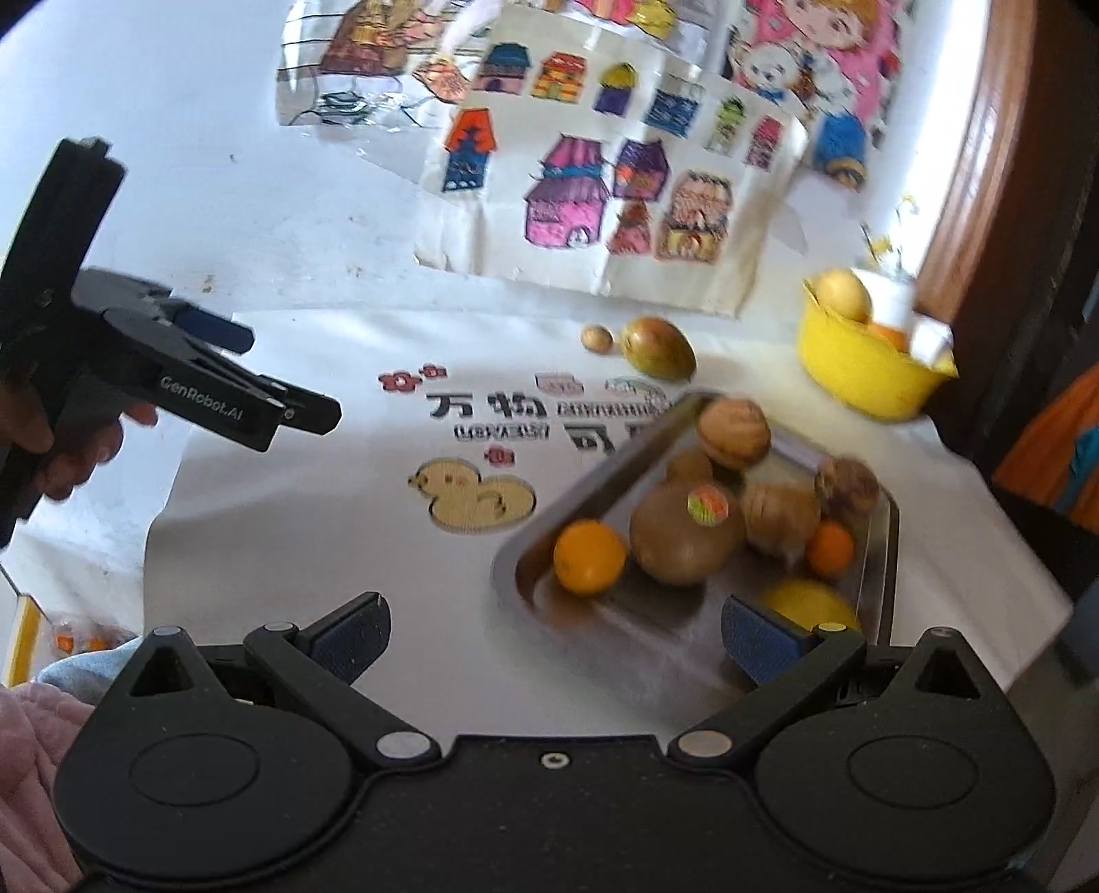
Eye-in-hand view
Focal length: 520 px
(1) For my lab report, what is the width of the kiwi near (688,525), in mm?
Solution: 52
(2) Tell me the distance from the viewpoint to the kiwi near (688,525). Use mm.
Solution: 238
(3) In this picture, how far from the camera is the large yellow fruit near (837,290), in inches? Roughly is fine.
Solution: 17
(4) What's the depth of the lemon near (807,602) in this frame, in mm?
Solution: 201
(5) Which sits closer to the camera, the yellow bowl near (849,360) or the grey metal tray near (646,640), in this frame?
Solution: grey metal tray
